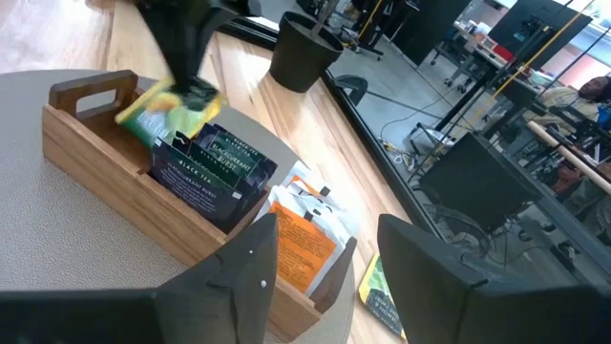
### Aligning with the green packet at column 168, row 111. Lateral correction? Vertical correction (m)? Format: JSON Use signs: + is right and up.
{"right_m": -0.121, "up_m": 0.015}

